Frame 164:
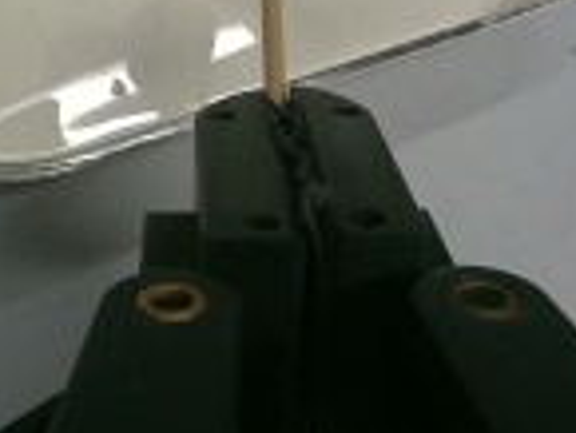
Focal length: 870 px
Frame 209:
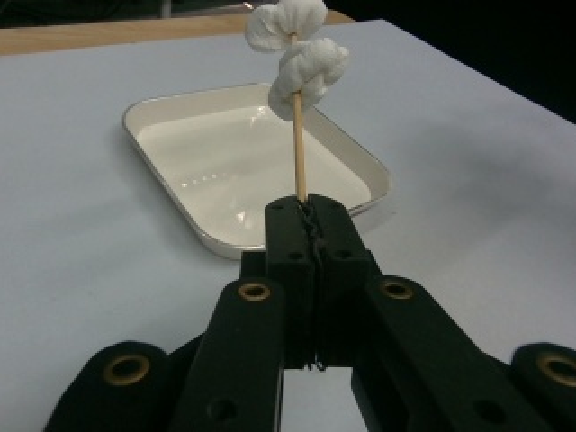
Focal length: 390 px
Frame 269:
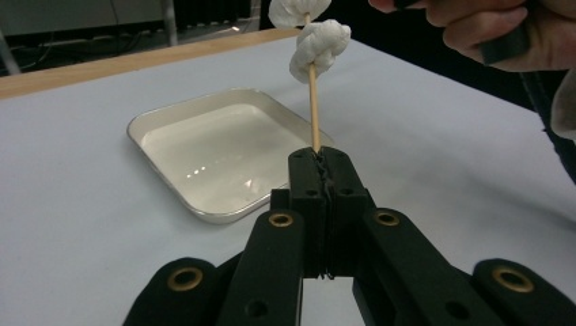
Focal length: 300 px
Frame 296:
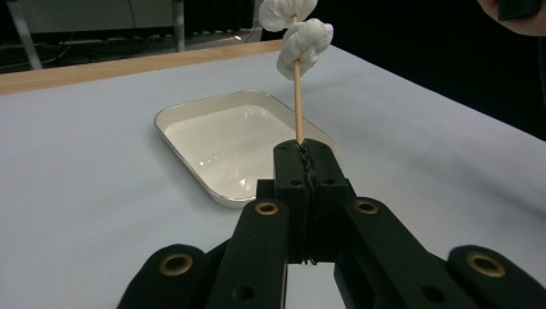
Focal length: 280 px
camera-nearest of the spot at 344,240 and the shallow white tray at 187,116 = spot at 344,240
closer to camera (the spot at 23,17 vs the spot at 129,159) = spot at 129,159
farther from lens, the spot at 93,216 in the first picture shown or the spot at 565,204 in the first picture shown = spot at 565,204 in the first picture shown
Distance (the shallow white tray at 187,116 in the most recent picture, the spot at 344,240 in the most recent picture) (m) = 0.275
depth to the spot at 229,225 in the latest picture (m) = 0.219
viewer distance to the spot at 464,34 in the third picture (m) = 0.180
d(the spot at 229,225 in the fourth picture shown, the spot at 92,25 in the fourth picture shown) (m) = 1.705
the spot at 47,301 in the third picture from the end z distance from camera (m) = 0.175
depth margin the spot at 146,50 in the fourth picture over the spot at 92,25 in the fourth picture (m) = 0.414
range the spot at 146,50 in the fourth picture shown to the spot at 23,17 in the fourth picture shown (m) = 0.677
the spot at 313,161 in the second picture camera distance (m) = 0.298
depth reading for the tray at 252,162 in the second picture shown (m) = 0.281
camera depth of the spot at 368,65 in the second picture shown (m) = 0.459
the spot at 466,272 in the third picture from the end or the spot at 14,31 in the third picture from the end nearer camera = spot at 466,272 in the third picture from the end
